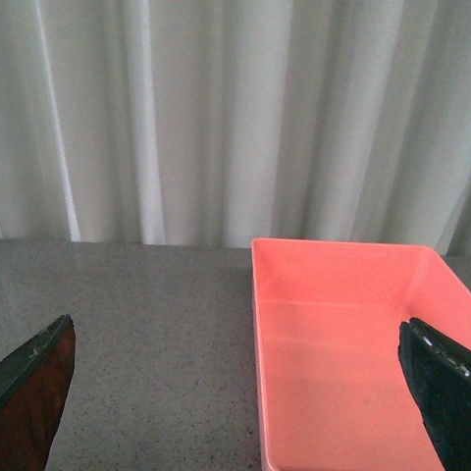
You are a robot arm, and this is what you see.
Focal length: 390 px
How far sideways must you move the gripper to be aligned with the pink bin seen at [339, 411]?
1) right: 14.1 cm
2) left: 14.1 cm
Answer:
1)
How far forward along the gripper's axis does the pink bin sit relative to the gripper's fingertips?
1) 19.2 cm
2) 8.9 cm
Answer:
1)
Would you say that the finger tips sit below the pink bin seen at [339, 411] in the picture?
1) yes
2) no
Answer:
2)
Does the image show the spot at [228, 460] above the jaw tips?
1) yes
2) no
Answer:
2)
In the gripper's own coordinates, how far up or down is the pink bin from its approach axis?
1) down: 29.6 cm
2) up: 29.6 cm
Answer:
1)
